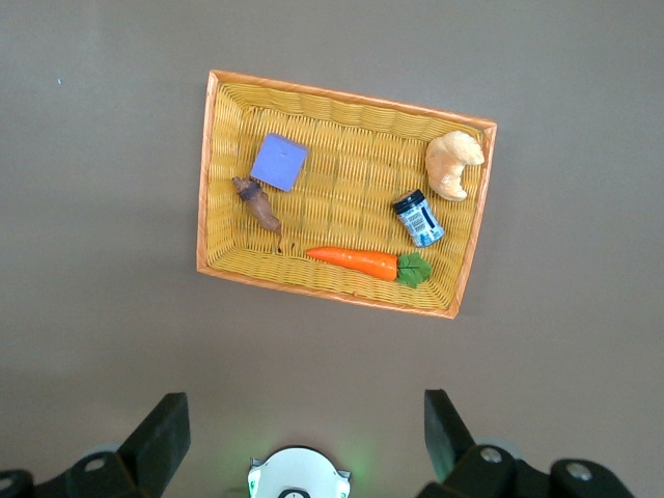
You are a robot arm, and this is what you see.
Next, the distance between the surface at (419,118) and the surface at (189,196). Measure in metres.
0.365 meters.
Next, the distance between the surface at (263,163) and the surface at (473,70). Measure in metres.
0.331 meters.
Next, the distance between the surface at (608,81) and the surface at (285,314). Measure in metres.
0.594 meters.
How far back from the lens is the surface at (473,70), in metres?
0.575 meters.
Please tell me the depth of the surface at (189,196) as seen from the camera. Measure in metres.
0.627 meters.
